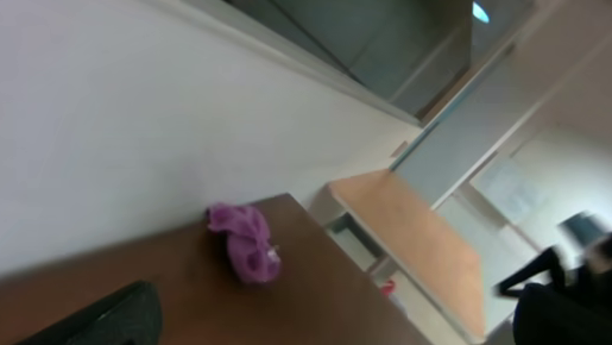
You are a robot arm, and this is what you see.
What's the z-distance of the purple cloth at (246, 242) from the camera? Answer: 74.9 centimeters.
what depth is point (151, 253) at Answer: 64.0 centimeters.
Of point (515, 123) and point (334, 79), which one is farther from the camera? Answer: Point (515, 123).
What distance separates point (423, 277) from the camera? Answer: 135.0 centimeters.
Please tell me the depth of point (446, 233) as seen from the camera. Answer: 203.6 centimeters.
